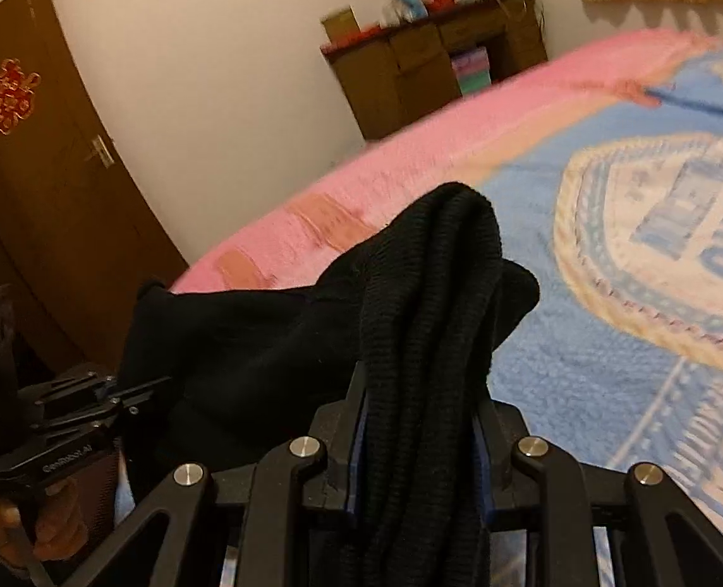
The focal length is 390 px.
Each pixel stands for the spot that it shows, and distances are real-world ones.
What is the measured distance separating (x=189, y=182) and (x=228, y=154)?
0.816ft

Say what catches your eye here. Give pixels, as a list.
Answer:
- wooden door [31, 190]

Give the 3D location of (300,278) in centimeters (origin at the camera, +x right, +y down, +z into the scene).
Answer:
(-6.1, -1.4, 38.5)

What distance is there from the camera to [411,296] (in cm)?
10.0

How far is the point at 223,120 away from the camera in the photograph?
1780 mm

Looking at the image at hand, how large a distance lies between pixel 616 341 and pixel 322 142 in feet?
6.864

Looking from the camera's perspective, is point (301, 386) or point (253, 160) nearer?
point (301, 386)

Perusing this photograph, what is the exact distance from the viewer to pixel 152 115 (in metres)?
1.594

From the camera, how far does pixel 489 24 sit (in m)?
1.602

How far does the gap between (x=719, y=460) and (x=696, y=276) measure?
0.451 ft

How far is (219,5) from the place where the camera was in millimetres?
1498

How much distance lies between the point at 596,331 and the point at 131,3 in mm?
2269

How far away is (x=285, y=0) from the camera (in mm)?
1624

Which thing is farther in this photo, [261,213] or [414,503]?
[261,213]

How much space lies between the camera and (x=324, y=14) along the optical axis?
1.740m

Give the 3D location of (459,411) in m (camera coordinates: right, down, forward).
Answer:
(0.023, 0.028, 0.088)

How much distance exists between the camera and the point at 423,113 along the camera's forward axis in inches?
65.58

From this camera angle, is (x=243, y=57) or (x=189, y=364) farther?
(x=243, y=57)
